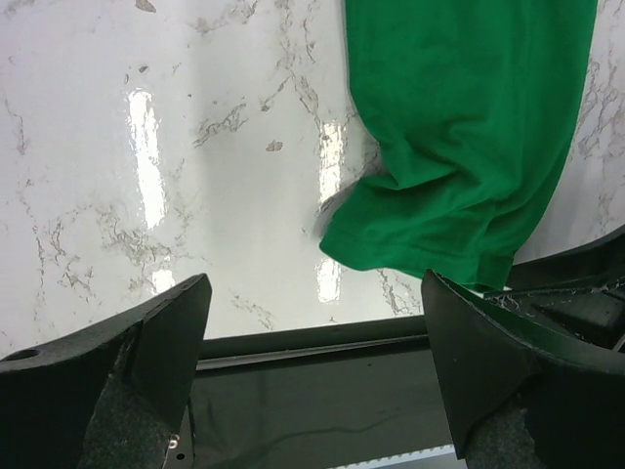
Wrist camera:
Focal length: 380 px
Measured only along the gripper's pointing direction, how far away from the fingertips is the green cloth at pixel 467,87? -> 15.3 centimetres
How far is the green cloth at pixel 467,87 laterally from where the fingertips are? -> Right: 10.0 centimetres
